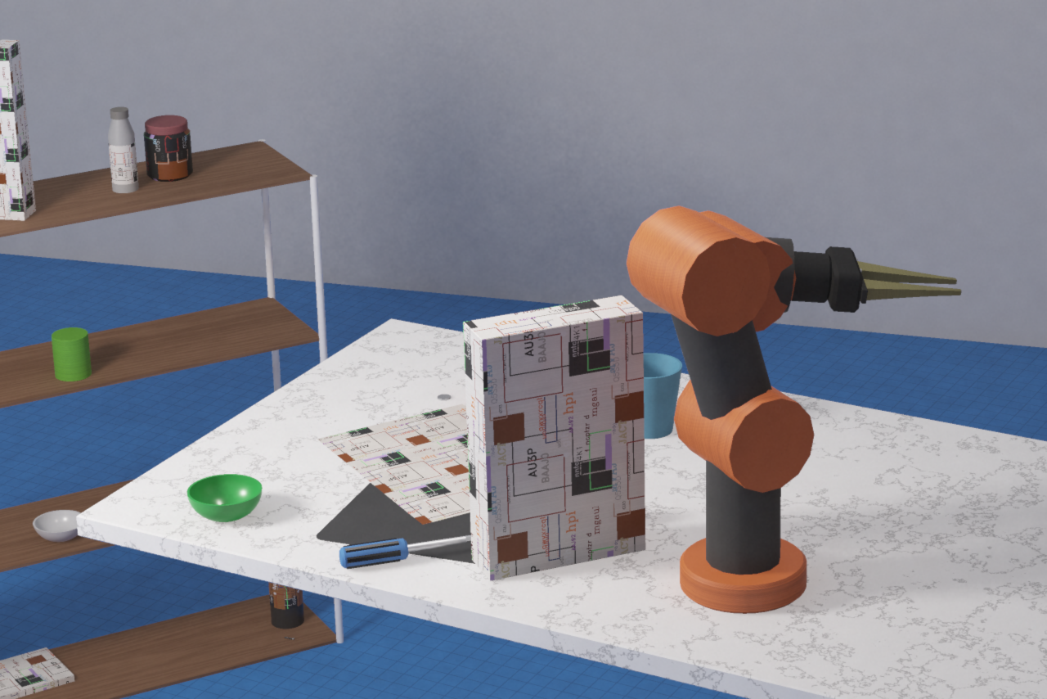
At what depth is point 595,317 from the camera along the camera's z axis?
3.189 meters

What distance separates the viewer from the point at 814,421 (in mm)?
3649

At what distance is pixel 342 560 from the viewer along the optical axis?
3.277 metres

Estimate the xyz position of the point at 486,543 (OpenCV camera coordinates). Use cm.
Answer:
(-4.2, 22.1, 324.1)

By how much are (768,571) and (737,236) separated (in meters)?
0.411

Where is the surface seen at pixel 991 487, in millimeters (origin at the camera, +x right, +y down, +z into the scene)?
(567, 167, 3450)

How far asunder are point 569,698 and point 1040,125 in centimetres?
193.2

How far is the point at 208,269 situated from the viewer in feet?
22.616

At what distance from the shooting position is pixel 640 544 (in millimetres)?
3308

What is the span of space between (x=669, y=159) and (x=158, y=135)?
191.7 centimetres

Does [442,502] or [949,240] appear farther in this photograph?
[949,240]

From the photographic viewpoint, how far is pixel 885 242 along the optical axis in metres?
6.335

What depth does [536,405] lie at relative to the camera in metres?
3.192

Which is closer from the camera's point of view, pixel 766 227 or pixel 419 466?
pixel 419 466

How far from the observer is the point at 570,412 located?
3.212 meters

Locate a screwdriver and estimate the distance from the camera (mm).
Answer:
(388, 551), 3287 mm

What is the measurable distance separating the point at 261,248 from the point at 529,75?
835 millimetres

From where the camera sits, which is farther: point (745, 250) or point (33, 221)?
point (33, 221)
